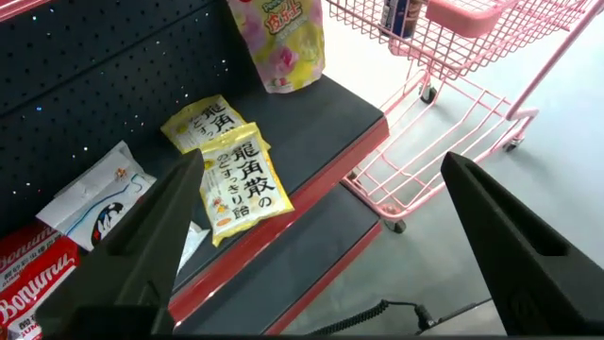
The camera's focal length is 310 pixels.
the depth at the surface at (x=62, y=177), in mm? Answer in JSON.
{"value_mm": 525}
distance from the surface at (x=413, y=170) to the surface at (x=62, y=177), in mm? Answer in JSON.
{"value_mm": 936}
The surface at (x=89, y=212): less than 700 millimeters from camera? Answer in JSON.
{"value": true}
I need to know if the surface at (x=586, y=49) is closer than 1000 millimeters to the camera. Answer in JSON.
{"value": false}
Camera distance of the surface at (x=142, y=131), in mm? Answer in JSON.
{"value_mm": 579}
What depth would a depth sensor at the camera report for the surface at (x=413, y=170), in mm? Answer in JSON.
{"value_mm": 1045}
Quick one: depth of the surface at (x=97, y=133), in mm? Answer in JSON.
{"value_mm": 525}
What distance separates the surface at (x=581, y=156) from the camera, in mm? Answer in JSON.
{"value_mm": 1057}
